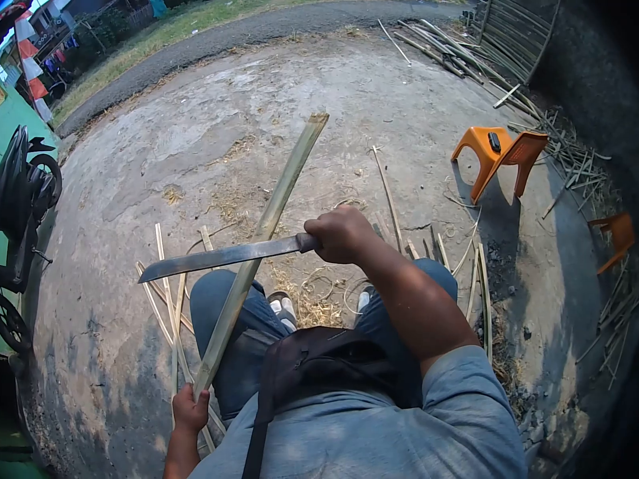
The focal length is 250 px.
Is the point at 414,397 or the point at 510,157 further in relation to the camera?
the point at 510,157

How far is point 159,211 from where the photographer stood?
37.52 inches

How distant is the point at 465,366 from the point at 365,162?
93.4 cm

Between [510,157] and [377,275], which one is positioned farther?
[510,157]

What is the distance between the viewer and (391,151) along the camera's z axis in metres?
1.07

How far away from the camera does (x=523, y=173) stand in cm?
83.1

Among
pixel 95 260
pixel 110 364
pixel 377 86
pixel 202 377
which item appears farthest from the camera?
pixel 377 86

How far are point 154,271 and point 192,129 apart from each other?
4.024ft

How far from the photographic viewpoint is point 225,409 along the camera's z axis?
39.0cm

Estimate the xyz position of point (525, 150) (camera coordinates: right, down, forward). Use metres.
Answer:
(0.860, -0.363, 0.690)

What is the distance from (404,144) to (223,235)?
3.038 feet

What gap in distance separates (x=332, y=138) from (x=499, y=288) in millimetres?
1017

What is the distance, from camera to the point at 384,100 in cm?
122.8

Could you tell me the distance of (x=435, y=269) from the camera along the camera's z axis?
43.8 cm

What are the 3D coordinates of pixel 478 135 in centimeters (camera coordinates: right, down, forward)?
(72.2, -46.2, 85.4)

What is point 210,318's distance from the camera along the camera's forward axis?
411 mm

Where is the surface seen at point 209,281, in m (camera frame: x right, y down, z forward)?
(-0.216, 0.084, 0.445)

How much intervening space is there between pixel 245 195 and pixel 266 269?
0.34 meters

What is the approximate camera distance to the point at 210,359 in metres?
0.39

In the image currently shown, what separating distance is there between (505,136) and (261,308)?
4.141 feet

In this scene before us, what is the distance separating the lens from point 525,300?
788 millimetres

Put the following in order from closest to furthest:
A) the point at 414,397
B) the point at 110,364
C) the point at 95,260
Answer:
1. the point at 414,397
2. the point at 110,364
3. the point at 95,260

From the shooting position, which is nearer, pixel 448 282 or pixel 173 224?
pixel 448 282
